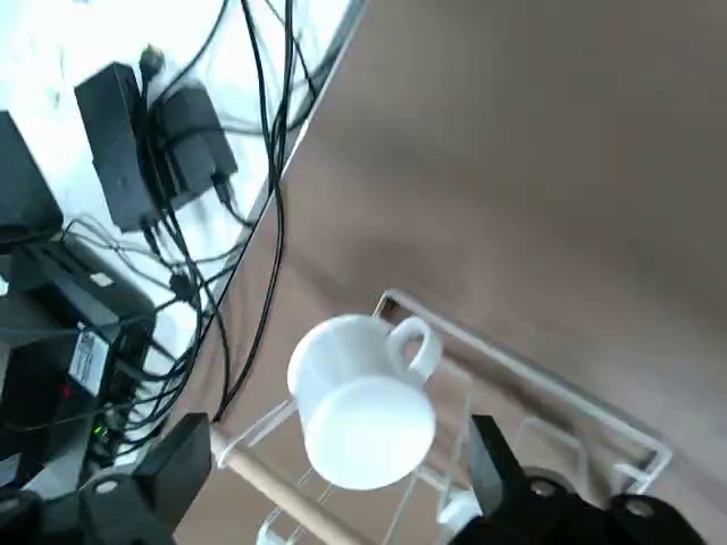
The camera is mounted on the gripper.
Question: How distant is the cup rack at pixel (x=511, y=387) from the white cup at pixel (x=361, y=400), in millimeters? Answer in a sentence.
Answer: distance from the white cup at pixel (x=361, y=400) to the cup rack at pixel (x=511, y=387) is roughly 181 millimeters

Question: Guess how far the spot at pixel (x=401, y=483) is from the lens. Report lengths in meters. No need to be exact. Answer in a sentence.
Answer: Along the camera's viewing axis, the spot at pixel (x=401, y=483) is 0.40 meters out.

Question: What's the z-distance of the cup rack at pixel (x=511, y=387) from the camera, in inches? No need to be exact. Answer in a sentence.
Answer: The cup rack at pixel (x=511, y=387) lies at roughly 14 inches from the camera.

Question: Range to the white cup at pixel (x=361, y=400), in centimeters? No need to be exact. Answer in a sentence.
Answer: The range from the camera to the white cup at pixel (x=361, y=400) is 21 centimeters.

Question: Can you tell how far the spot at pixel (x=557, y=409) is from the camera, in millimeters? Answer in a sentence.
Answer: The camera is separated from the spot at pixel (x=557, y=409) by 333 millimeters.

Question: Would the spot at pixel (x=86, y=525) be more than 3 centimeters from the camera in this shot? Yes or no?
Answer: yes

